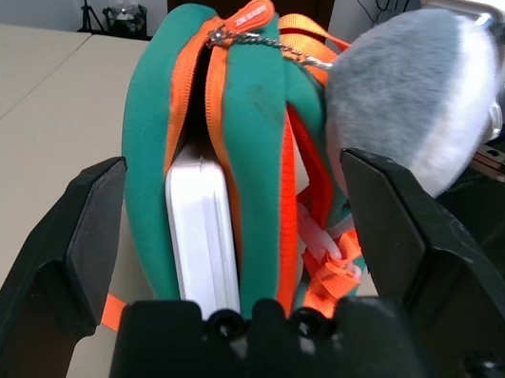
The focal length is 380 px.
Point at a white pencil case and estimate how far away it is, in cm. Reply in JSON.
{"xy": [202, 225], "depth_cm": 16.6}
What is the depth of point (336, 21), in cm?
217.6
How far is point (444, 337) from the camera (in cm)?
7.6
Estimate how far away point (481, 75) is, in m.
0.132
